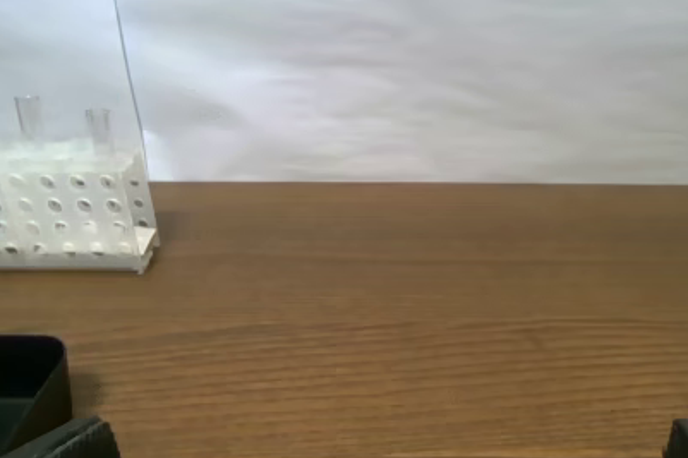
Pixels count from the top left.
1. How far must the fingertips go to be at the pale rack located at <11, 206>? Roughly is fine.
Distance is 45cm.
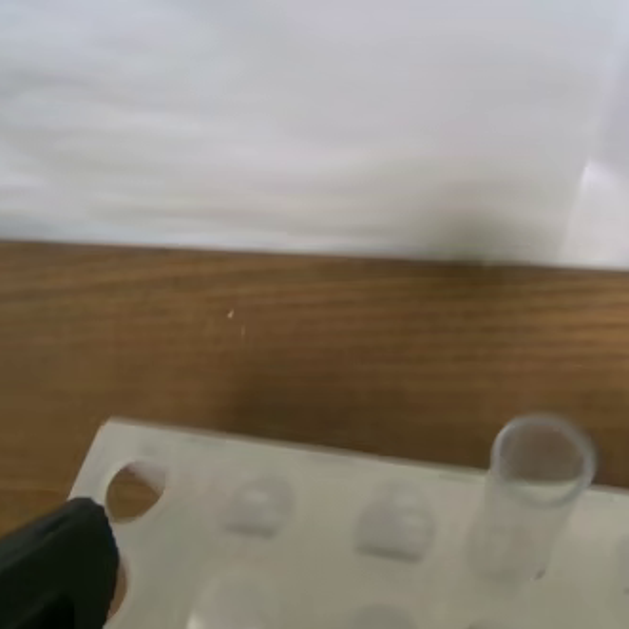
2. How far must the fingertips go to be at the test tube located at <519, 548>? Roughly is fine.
Distance is 5cm.
